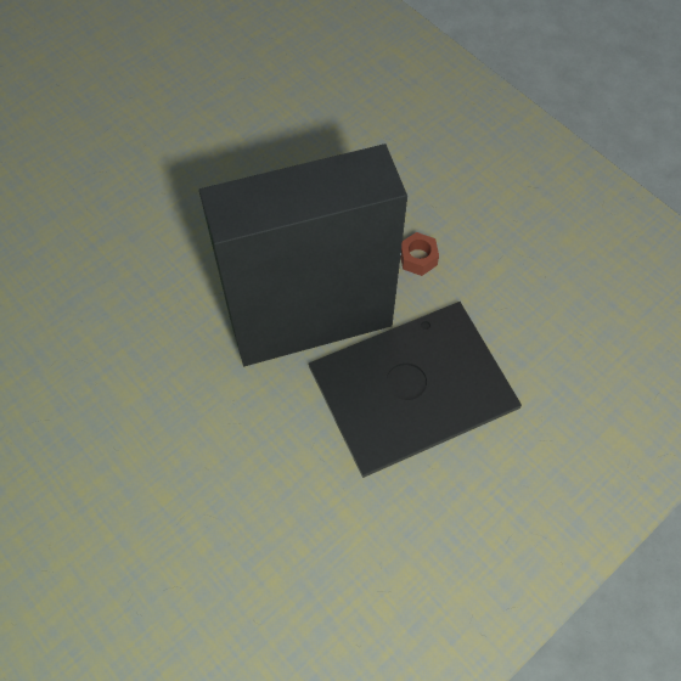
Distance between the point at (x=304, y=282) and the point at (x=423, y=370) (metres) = 0.175
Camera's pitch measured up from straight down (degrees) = 27
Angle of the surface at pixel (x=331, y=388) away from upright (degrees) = 90
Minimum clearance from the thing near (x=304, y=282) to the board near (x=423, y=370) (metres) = 0.006
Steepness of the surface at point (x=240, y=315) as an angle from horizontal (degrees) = 90
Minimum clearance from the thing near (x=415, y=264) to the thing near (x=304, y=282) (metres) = 0.034
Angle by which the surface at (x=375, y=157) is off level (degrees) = 0
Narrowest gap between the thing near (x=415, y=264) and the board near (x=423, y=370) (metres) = 0.049
